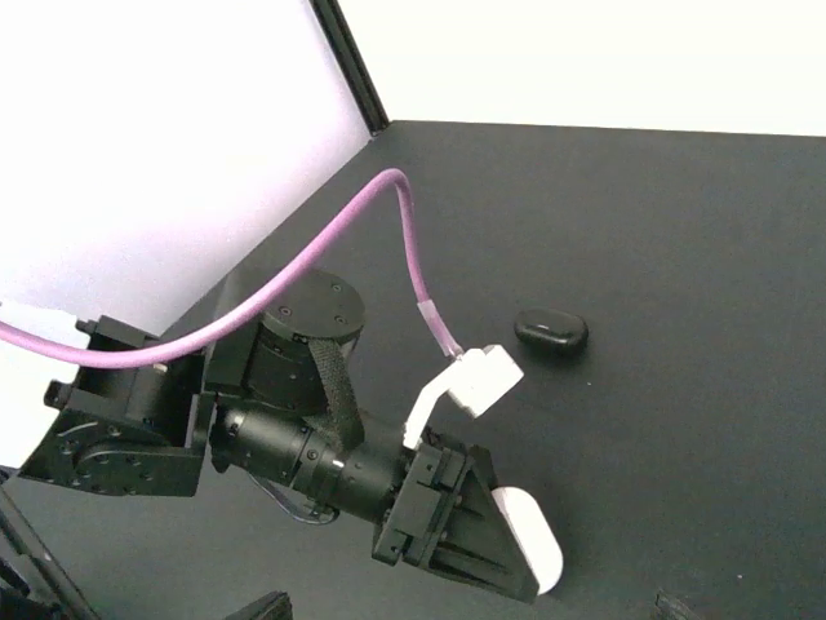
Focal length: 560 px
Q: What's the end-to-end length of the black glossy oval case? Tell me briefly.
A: I'd put the black glossy oval case at 62 millimeters.
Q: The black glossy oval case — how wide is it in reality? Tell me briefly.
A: That'd be about 41 millimeters.
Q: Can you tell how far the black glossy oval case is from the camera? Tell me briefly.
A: It's roughly 468 millimeters from the lens.
